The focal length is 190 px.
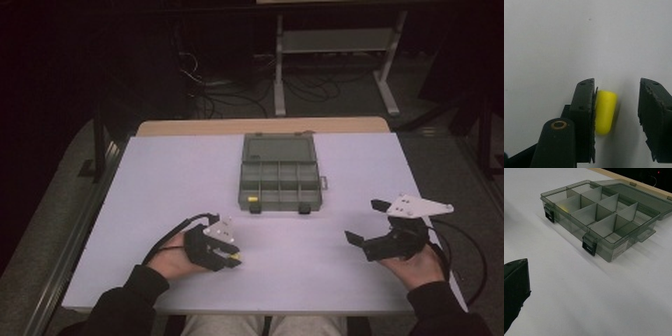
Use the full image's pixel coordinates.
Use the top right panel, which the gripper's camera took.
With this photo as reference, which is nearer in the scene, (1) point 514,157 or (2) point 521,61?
(1) point 514,157

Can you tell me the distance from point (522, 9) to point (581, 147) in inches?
4.45

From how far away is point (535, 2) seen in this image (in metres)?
0.143

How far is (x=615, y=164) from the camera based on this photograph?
0.110 meters

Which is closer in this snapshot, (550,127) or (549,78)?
(550,127)

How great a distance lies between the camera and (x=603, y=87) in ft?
0.403

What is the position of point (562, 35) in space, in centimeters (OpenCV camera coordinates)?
(-1.8, -3.4, 13.5)

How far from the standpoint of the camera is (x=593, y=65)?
5.01 inches

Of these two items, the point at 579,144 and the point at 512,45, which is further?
the point at 512,45

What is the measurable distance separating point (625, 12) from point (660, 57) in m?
0.042

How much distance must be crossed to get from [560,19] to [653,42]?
0.223 feet

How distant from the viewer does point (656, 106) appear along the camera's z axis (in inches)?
2.98

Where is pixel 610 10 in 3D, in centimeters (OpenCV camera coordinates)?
(1.6, -5.4, 13.8)

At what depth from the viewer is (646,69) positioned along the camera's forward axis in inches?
4.90

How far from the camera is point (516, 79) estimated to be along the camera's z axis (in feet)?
0.419

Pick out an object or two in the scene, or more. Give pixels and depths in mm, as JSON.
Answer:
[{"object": "small yellow plug", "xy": [605, 112], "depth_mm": 107}]

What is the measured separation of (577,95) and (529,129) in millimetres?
52

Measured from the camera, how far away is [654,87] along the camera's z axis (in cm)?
8.7
